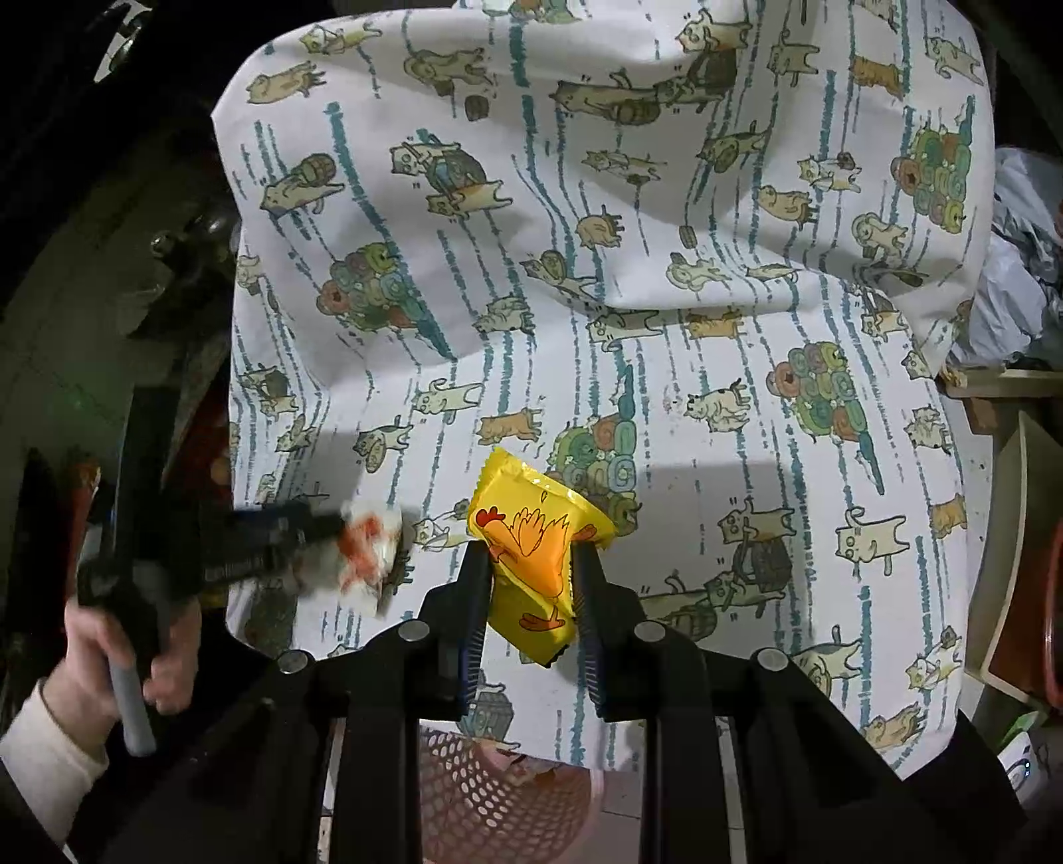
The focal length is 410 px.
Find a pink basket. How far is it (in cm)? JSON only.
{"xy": [491, 791], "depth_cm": 37.9}
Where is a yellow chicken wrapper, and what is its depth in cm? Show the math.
Pixel: (538, 545)
Edges: (495, 631), (557, 481)
Size in the image = √((557 - 495)² + (631 - 481)²) = 162 px
Real size ≈ 5.2 cm
Depth = focal length · real size / size in the image = 410 · 5.2 / 162 = 13.2 cm
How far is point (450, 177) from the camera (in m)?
0.167
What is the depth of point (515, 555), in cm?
12.2
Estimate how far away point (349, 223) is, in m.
0.184
